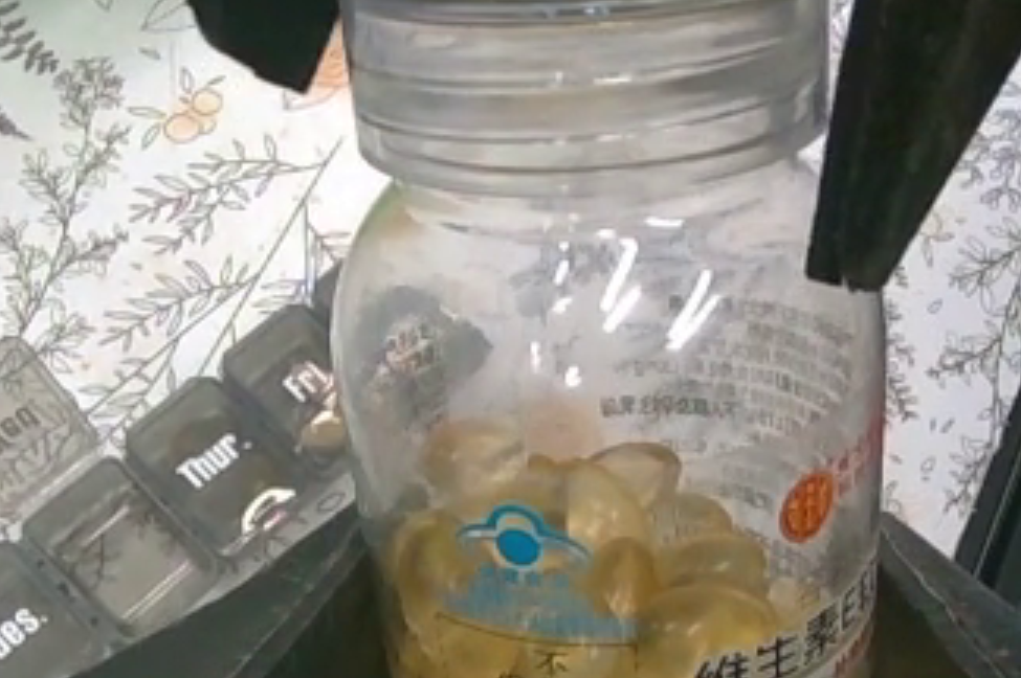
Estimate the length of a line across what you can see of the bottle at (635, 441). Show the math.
True size ~ 4.5 cm
Endpoints: (361, 476), (881, 411)
Size in pixels = sqrt((881 - 361)**2 + (476 - 411)**2) = 524 px
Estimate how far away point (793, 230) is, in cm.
9.6
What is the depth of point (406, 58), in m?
0.088
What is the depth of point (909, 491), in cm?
34.7
